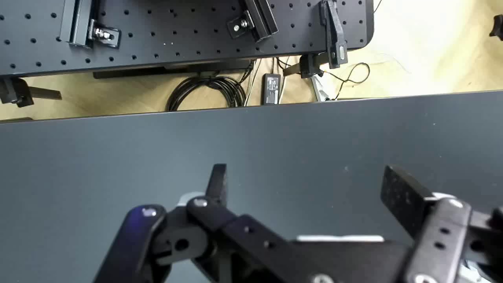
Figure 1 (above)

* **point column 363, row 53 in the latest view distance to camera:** 1.345 metres.
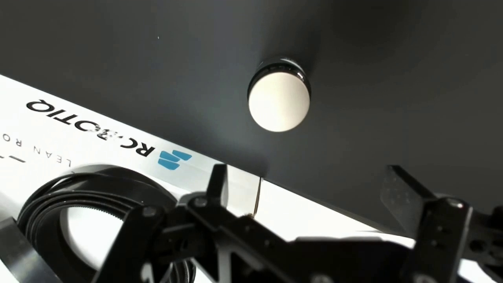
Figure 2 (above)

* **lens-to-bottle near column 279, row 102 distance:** 0.256 metres.
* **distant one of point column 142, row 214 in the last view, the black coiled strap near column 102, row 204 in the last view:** The black coiled strap near column 102, row 204 in the last view.
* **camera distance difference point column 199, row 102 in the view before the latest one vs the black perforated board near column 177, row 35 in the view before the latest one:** 0.742 metres.
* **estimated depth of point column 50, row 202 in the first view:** 0.417 metres.
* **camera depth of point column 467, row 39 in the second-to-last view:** 1.445 metres.
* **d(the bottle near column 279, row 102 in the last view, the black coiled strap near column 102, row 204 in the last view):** 0.198 metres.
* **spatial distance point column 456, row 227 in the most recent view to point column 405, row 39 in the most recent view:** 0.302 metres.
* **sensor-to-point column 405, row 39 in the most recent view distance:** 0.334 metres.
